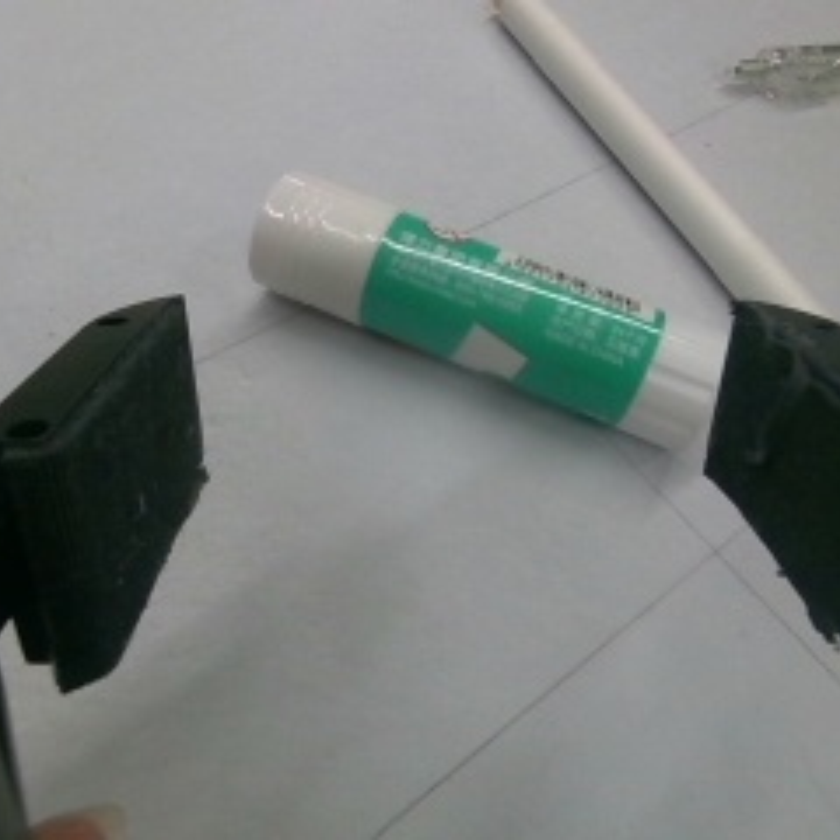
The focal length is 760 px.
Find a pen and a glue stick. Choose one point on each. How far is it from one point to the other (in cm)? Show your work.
Pen: at (810, 71), depth ≈ 23.3 cm
Glue stick: at (593, 351), depth ≈ 14.3 cm
Difference in the image plane ≈ 13.1 cm
Depth difference = 23.3 - 14.3 = 9.0 cm
Total distance = sqrt(difference in the image plane^2 + depth difference^2) = sqrt(13.1^2 + 9.0^2) = 15.9 cm
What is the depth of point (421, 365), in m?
0.164
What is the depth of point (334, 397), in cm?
15.8
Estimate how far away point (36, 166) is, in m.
0.184
